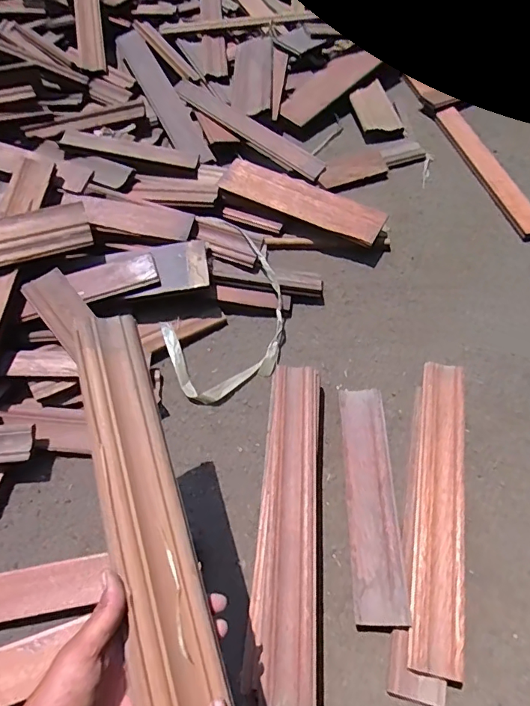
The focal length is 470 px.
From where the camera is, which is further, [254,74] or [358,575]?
[254,74]

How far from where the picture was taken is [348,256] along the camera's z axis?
2.927 feet

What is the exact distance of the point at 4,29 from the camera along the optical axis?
126.3cm

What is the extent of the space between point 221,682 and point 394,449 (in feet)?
1.342

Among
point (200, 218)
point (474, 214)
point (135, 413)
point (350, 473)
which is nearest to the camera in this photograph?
point (135, 413)

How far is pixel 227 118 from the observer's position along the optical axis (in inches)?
42.44

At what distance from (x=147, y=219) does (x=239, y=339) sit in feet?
0.913

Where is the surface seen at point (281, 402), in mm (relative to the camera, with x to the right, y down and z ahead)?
(24, 70, 658)

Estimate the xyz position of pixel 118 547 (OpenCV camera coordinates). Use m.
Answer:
(-0.116, 0.155, 0.373)

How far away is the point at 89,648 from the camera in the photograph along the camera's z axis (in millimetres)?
329

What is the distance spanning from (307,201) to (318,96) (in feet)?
1.387

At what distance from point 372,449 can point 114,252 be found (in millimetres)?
521

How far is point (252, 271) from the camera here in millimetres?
827

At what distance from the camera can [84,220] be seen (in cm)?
77.0

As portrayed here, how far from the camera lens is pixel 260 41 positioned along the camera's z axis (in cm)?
126.2

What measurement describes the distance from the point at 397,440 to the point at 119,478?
43.2 cm

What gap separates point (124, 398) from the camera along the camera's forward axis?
1.425 ft

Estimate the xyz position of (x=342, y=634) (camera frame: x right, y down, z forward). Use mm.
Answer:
(91, 331, 553)

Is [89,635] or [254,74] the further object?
[254,74]

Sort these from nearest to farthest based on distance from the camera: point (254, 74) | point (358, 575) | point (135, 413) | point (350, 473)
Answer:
point (135, 413) → point (358, 575) → point (350, 473) → point (254, 74)

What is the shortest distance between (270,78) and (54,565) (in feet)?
3.694

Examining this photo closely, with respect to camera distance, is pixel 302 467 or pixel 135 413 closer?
pixel 135 413

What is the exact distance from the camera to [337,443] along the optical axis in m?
0.678
